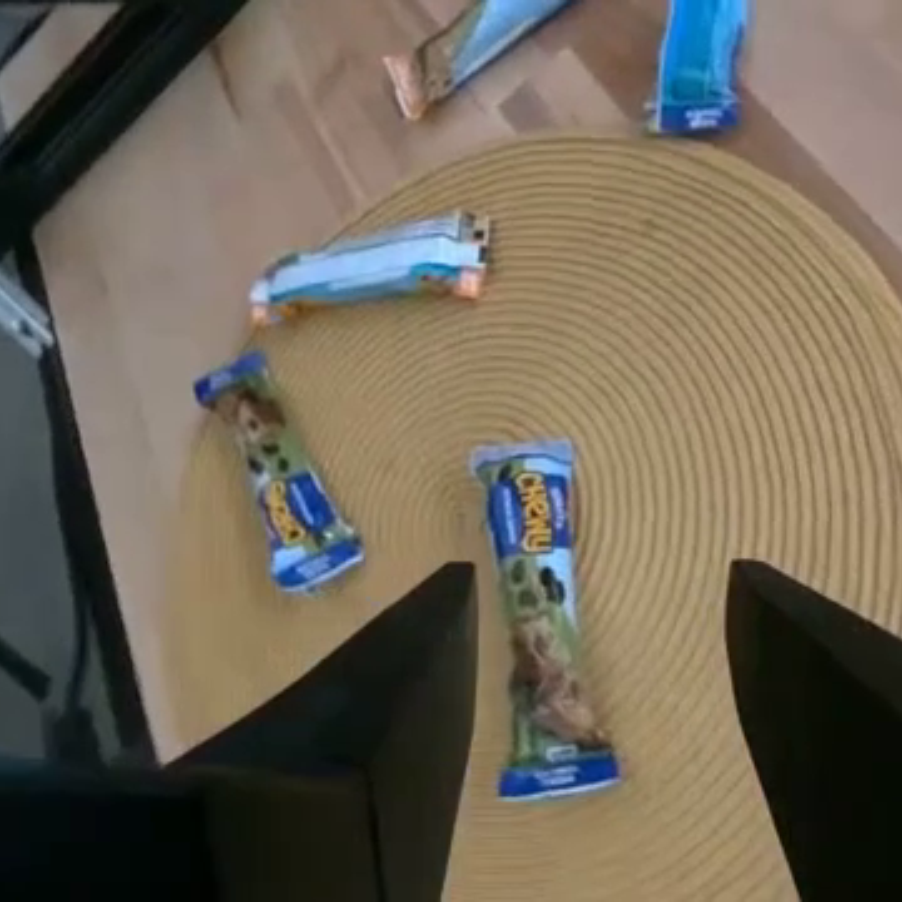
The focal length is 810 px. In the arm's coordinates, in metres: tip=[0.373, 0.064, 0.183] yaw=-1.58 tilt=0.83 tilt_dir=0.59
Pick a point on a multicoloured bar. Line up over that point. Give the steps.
Multicoloured bar: at (537, 615)
Spot straight below the gripper: (867, 651)
Offset right in the image ~ -0.107 m
Offset up in the image ~ 0.015 m
Image right, in the arm's axes = (cos(yaw), sin(yaw)) = (cos(-1.58), sin(-1.58)) = (-0.009, -1.000)
Image up, in the arm's axes = (-sin(yaw), cos(yaw)) = (1.000, -0.009)
Move = offset right * image right + offset up * image up = -0.107 * (-0.009, -1.000) + 0.015 * (1.000, -0.009) = (0.016, 0.107) m
Target = tip + move = (0.373, 0.064) + (0.016, 0.107) = (0.389, 0.171) m
Length of the move = sqrt(0.016**2 + 0.107**2) = 0.108 m
Lined up before the move (within 0.02 m)? 0.108 >= 0.02, so no
